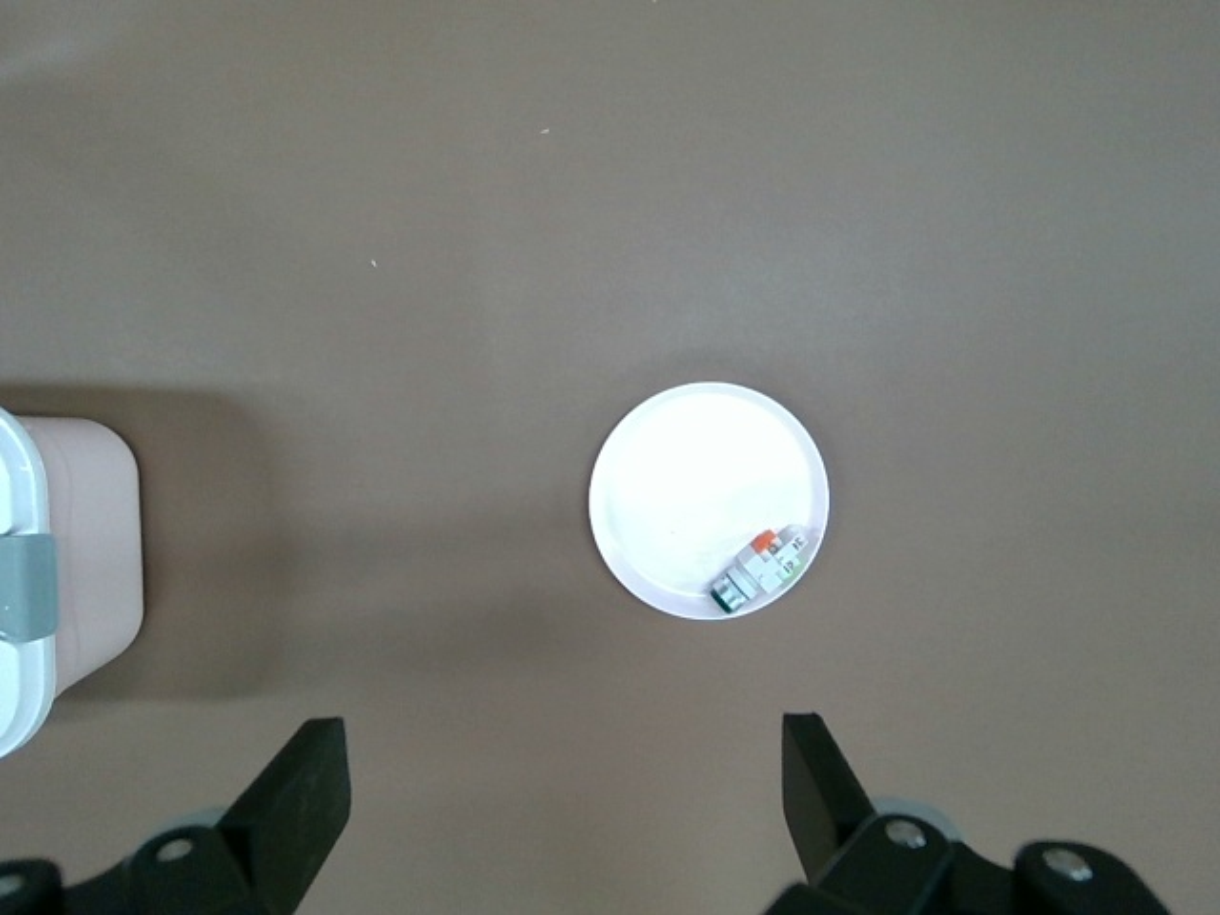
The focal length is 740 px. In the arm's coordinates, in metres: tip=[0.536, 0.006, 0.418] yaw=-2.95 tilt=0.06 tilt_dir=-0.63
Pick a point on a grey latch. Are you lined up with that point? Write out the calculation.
Grey latch: at (27, 557)
Where the gripper would land: (617, 497)
Error right in the picture ~ -0.348 m
Error up in the picture ~ -0.015 m
Picture right, in the arm's axes = (cos(yaw), sin(yaw)) = (cos(-2.95), sin(-2.95)) = (-0.982, -0.190)
Picture up, in the arm's axes = (-sin(yaw), cos(yaw)) = (0.190, -0.982)
Move = error right * picture right + error up * picture up = -0.348 * (-0.982, -0.190) + (-0.015) * (0.190, -0.982) = (0.339, 0.081) m
Target = tip + move = (0.536, 0.006) + (0.339, 0.081) = (0.875, 0.087) m
Distance to move = sqrt(0.339**2 + 0.081**2) = 0.349 m
Lined up (within 0.02 m)? 0.349 >= 0.02, so no
